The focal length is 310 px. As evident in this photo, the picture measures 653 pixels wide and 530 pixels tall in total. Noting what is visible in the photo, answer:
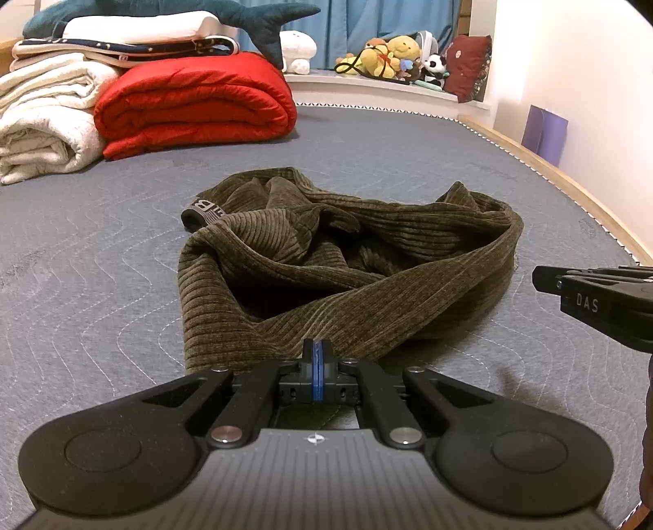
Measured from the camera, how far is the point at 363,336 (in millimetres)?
215

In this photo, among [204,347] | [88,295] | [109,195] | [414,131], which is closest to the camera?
[204,347]

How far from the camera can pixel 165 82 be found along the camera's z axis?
1.944 feet

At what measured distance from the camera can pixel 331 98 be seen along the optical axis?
1231 millimetres

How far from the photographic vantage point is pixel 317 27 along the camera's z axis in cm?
146.4

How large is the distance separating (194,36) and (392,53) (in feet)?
3.497

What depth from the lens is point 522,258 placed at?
1.345ft

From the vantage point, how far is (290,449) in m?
0.054

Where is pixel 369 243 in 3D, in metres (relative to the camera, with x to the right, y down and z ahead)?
(0.063, -0.030, 0.364)

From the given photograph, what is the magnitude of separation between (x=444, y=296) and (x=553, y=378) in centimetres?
18.1

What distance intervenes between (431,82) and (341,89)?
1.779 ft

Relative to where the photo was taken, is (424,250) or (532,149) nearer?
(424,250)

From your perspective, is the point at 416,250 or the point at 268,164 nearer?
the point at 416,250

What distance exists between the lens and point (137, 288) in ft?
1.049

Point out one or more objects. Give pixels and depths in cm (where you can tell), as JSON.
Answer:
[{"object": "olive corduroy pants", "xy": [342, 261]}, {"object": "rolled red quilt", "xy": [195, 102], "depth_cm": 66.4}, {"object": "grey quilted mattress", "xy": [102, 294], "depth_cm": 30.6}]

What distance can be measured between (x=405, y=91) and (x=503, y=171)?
2.449 ft

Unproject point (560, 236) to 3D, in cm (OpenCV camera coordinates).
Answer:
(51.2, -6.7, 47.9)

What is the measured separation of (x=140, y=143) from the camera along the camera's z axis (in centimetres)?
70.9
